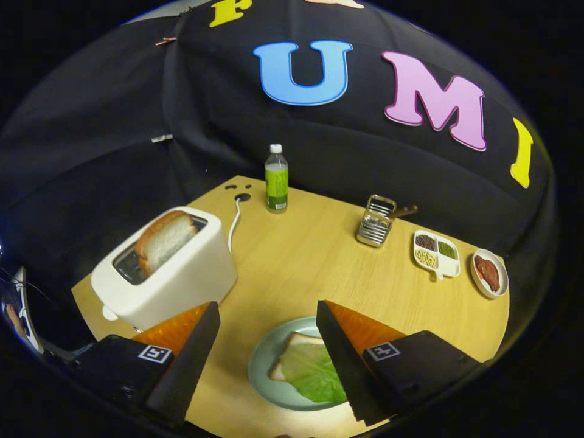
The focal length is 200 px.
Which one is farther, camera-wise: the spot at pixel (279, 120) or the wooden table at (321, 261)?
The spot at pixel (279, 120), by depth.
How far apart, point to point, are the white toaster at (169, 271) and the wooden table at (321, 261)?
Estimated: 31cm.
the depth at the green label at (276, 180)?
51cm, roughly.
How far into the scene is the pale plate at (260, 359), counting from the camera?
21cm or so.
Is the small metal rack at (376, 221) farther from the camera than the white toaster at (169, 271), or is it the other way around?
That's the small metal rack.
Does the spot at pixel (442, 204) appear closer to the camera than the spot at pixel (297, 176) in this picture?
Yes.
Looking at this photo, what's the depth of the spot at pixel (295, 253)?
Its depth is about 44cm.
